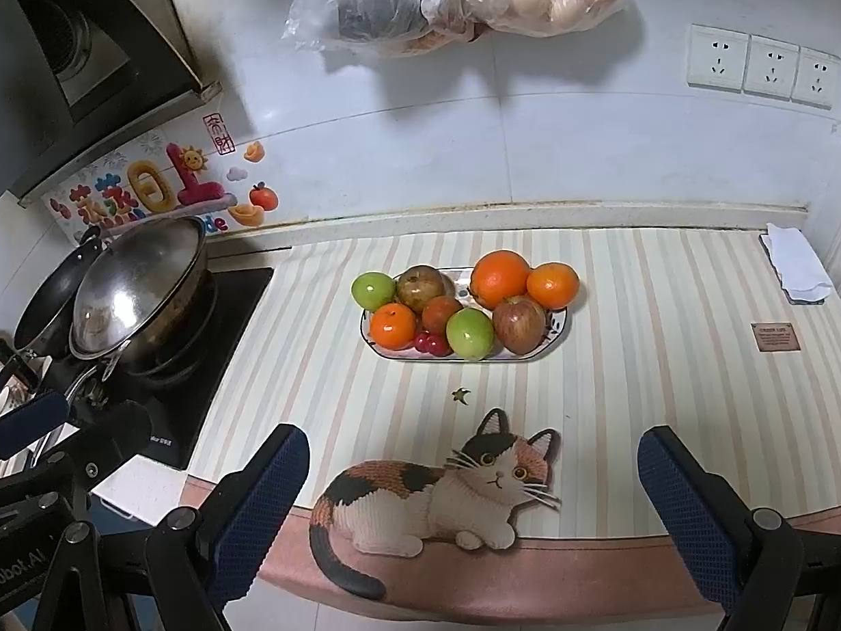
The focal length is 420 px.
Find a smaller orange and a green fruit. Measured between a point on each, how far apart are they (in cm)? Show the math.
Smaller orange: at (552, 282), depth ~ 50.5 cm
Green fruit: at (374, 288), depth ~ 55.5 cm
Offset across the image ~ 22.8 cm
Depth offset = 55.5 - 50.5 = 5.0 cm
Total distance = sqrt(offset across the image**2 + depth offset**2) = sqrt(22.8**2 + 5.0**2) = 23.3 cm
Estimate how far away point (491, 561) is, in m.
0.372
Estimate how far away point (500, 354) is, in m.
0.528
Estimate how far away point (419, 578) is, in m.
0.368
